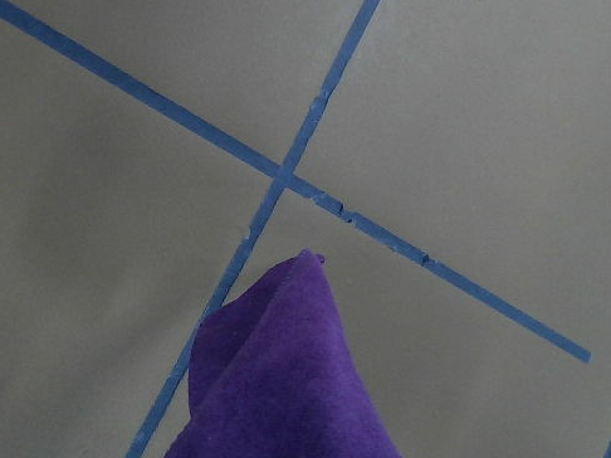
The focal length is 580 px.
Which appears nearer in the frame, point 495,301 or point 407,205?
point 407,205

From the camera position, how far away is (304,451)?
0.174 meters

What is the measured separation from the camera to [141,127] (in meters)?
0.342

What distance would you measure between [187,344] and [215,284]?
41mm

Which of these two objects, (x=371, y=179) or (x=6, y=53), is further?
(x=371, y=179)

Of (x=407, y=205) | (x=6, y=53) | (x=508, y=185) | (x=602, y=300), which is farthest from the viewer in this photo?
(x=602, y=300)

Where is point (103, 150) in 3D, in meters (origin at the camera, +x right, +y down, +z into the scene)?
(-0.117, -0.046, 0.335)

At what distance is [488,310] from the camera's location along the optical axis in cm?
46.5

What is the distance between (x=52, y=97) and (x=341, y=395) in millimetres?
237

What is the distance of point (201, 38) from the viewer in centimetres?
35.0

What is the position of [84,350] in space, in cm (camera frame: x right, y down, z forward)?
(-13.1, 7.2, 34.4)

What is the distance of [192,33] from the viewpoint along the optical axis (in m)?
0.347

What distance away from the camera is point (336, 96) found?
15.39 inches

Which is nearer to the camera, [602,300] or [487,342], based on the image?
[487,342]

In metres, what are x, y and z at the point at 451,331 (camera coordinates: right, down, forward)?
(0.111, 0.078, 0.453)

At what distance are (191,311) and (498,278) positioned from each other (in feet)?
0.797

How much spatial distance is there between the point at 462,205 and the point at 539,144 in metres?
0.087

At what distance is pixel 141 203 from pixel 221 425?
0.189 metres

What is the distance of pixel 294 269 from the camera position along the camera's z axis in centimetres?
27.8

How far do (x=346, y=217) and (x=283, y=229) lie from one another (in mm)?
47

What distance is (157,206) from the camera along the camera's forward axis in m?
0.351

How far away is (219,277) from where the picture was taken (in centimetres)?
37.3

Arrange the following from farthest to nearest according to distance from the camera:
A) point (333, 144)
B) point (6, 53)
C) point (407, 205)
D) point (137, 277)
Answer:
point (407, 205)
point (333, 144)
point (137, 277)
point (6, 53)
